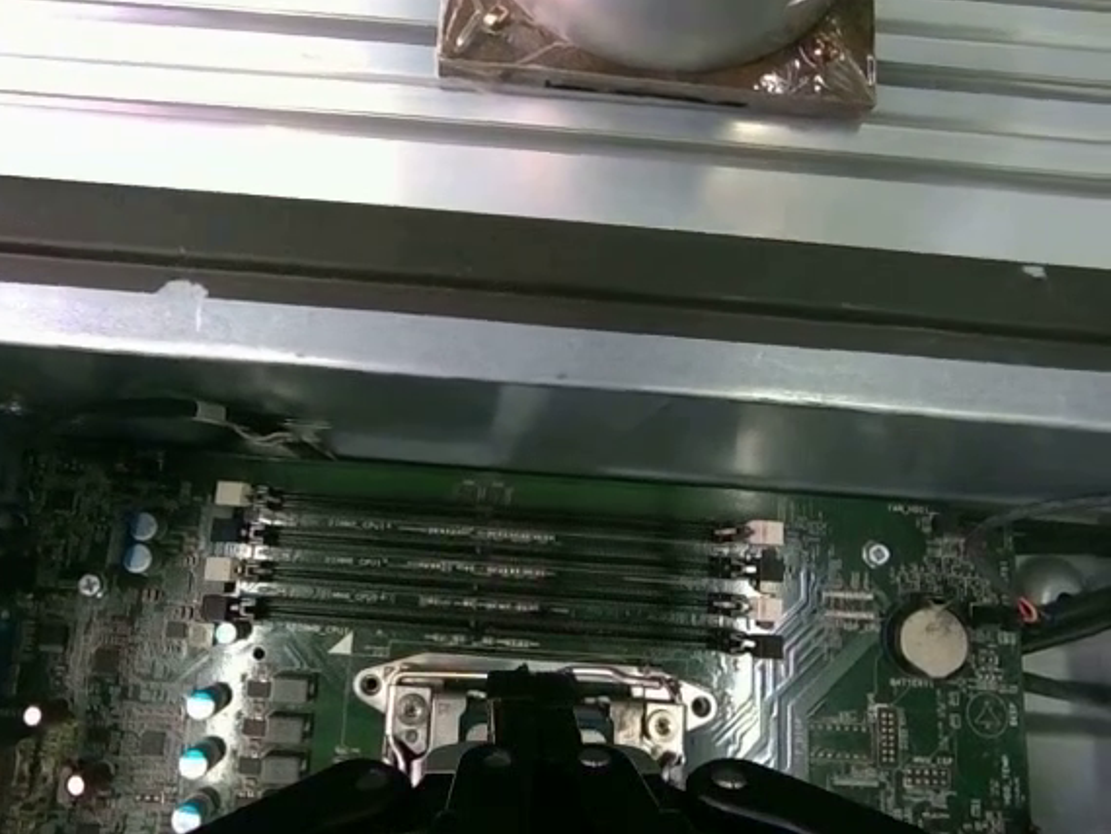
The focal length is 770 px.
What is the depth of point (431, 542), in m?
0.228
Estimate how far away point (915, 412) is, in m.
0.085
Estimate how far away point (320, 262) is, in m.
0.085
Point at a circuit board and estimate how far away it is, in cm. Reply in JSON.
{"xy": [377, 562], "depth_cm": 22.6}
